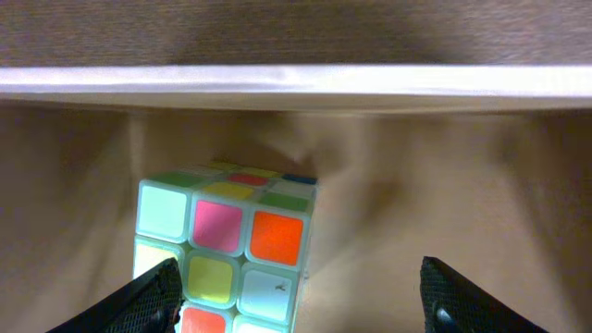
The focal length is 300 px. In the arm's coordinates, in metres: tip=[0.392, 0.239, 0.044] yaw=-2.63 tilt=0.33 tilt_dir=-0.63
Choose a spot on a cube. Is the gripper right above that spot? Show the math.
Cube: at (222, 254)
Spot straight below the gripper: (293, 271)
Error right in the image ≈ -0.024 m
Error up in the image ≈ 0.004 m
Image right, in the arm's axes = (cos(yaw), sin(yaw)) = (cos(-2.63), sin(-2.63)) = (-0.872, -0.490)
Image up, in the arm's axes = (-sin(yaw), cos(yaw)) = (0.490, -0.872)
Move = error right × image right + error up × image up = -0.024 × (-0.872, -0.490) + 0.004 × (0.490, -0.872) = (0.023, 0.008) m
Target = tip + move = (0.392, 0.239) + (0.023, 0.008) = (0.415, 0.247) m
Length of the move = √(0.023² + 0.008²) = 0.024 m
Lined up (within 0.02 m)? 0.024 ≥ 0.02, so no
